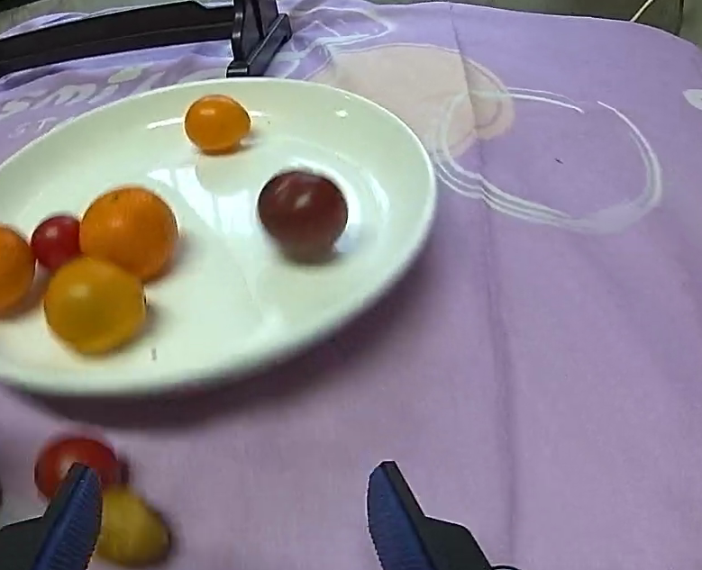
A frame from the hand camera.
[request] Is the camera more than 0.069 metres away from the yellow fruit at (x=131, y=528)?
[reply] Yes
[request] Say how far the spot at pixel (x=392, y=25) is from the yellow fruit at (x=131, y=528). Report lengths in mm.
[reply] ~458 millimetres
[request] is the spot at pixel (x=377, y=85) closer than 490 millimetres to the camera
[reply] Yes
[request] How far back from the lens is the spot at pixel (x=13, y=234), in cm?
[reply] ~21.9 centimetres
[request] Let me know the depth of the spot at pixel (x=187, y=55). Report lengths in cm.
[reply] ~45.7 centimetres
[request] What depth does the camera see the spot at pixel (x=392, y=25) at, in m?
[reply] ~0.467 metres
